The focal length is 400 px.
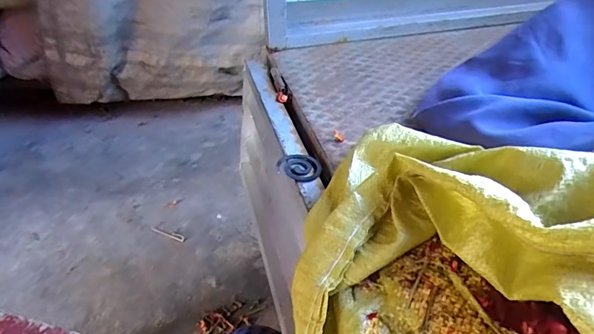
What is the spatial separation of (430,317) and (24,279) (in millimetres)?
1391

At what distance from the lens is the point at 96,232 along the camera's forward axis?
4.938 feet

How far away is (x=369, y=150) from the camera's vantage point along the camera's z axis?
1.682 feet

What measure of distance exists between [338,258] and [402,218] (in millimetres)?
81

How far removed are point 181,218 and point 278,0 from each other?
2.842 feet

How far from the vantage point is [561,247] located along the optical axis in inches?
12.82

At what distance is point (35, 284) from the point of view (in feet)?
4.195

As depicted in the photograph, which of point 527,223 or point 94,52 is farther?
point 94,52

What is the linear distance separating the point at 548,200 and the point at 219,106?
197.0cm

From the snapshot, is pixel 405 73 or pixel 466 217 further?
pixel 405 73

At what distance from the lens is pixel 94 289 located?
1192mm

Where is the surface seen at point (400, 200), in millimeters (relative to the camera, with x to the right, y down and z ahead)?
(116, 37, 450)

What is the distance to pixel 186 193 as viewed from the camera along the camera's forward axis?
155.6 cm

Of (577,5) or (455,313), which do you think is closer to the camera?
(455,313)

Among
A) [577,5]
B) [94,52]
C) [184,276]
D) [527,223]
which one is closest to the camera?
[527,223]

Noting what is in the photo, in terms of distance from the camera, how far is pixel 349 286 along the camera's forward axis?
413mm

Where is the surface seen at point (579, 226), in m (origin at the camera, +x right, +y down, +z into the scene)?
(0.225, 0.047, 0.319)

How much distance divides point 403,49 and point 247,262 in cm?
74.3

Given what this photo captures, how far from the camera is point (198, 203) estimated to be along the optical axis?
4.851ft

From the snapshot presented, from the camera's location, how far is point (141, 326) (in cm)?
104.7

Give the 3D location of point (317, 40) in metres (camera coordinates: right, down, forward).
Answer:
(0.049, -0.300, 0.951)

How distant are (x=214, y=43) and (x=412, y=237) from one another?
61.11 inches

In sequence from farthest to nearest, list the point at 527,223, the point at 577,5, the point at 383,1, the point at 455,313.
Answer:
the point at 383,1 → the point at 577,5 → the point at 455,313 → the point at 527,223
